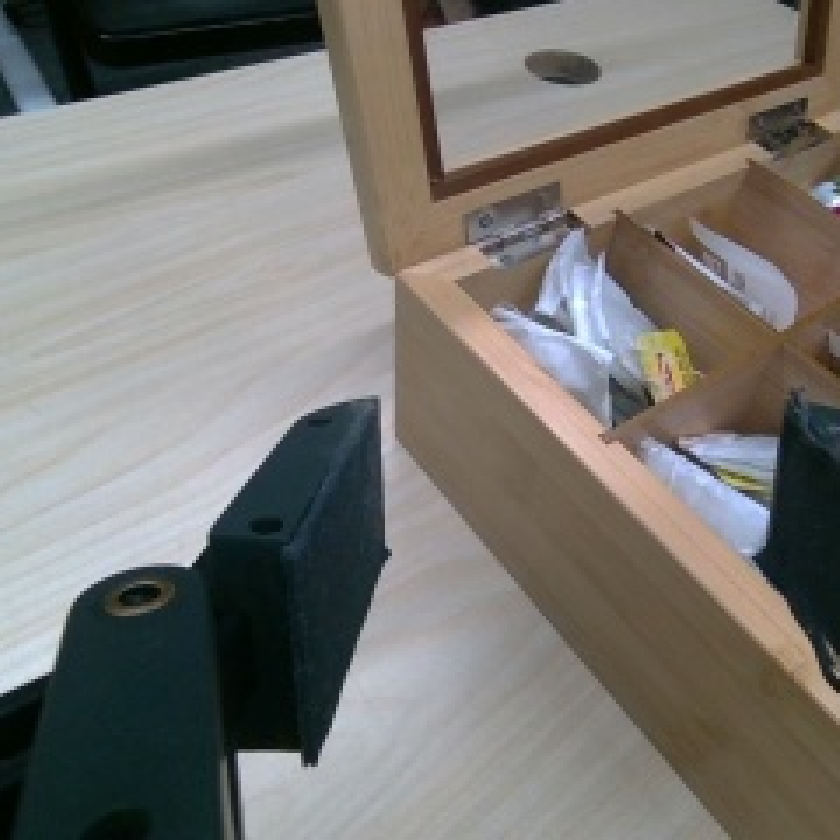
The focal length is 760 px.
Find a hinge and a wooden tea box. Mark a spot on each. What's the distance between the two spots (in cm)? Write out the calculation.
Hinge: at (519, 225), depth ≈ 23.9 cm
Wooden tea box: at (498, 155), depth ≈ 23.3 cm
Difference in the image plane ≈ 2.1 cm
Depth difference = 23.9 − 23.3 = 0.6 cm
Straight-line distance = √(difference in the image plane² + depth difference²) = √(2.1² + 0.6²) = 2.2 cm
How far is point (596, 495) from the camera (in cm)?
18.1
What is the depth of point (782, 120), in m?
0.301
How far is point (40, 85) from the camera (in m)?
1.482
